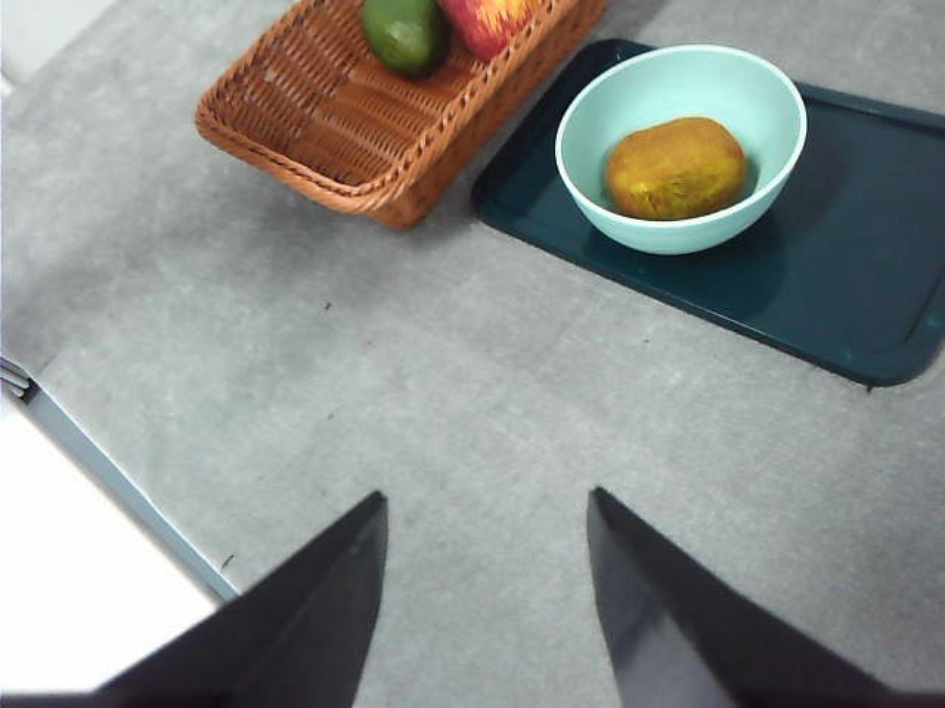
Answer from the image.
The in-plane displacement between the gripper axis and the brownish-orange fruit amounts to 97 millimeters right and 37 millimeters up.
The side of the gripper that the tray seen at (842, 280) is on is the right.
In the wrist view, the vertical jog that puts the tool tip in line with the teal bowl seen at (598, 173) is 31 millimeters up.
Along the tool axis, the brownish-orange fruit sits beyond the tool tip by 245 millimeters.
